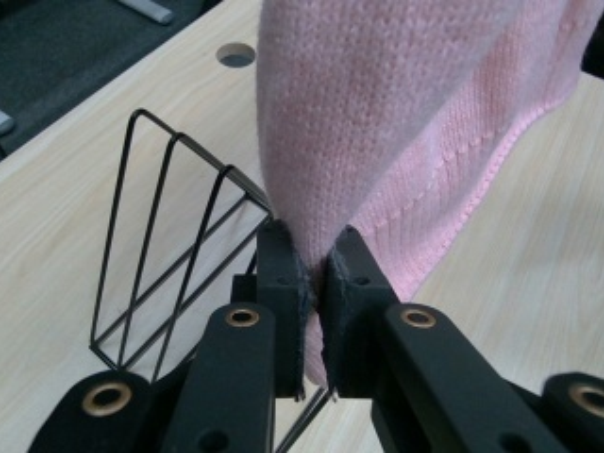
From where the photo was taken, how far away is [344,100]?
0.252 ft

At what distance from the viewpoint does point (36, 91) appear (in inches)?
52.77

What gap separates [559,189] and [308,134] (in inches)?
17.80

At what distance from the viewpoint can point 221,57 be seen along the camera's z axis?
520 millimetres

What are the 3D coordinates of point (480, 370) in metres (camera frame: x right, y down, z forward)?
(0.025, 0.021, 0.061)

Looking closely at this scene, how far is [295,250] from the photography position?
0.317 ft

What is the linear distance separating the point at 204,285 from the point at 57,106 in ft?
4.32

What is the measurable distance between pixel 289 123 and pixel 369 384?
56mm

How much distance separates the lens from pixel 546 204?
0.43 meters

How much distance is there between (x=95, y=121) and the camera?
0.42m

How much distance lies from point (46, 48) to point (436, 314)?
1.82m

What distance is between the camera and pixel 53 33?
1.50 metres

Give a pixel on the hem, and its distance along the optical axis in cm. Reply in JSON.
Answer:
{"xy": [318, 274], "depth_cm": 10.1}

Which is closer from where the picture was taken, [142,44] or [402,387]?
[402,387]

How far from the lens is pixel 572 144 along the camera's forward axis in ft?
1.59

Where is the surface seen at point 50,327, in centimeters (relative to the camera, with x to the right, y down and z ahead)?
(-20.2, 8.1, 31.1)

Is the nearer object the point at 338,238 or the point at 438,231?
the point at 338,238

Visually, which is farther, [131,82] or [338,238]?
[131,82]
